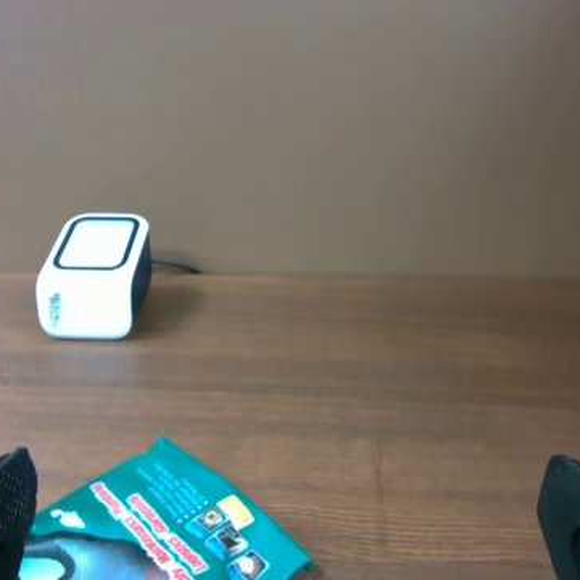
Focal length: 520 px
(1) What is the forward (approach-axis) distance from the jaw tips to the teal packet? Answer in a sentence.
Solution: The fingertips would draw level with the teal packet after a forward move of 132 millimetres.
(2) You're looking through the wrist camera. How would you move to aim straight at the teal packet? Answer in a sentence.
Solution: The horizontal and vertical correction to target the teal packet is 73 millimetres left and 162 millimetres down.
